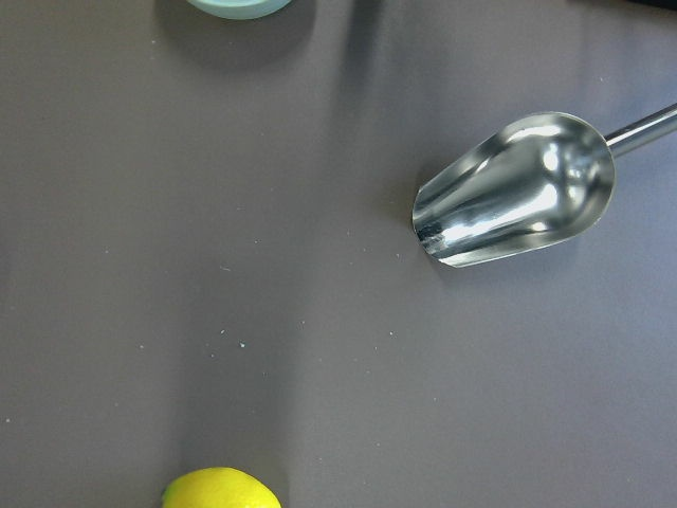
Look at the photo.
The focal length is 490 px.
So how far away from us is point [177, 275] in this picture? 0.395 m
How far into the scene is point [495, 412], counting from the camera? 0.389 m
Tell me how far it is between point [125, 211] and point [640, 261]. 0.421 m
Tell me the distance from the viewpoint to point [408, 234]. 0.399 m
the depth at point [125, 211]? 0.398 m
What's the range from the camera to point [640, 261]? 0.397 m
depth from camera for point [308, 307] 0.394 m
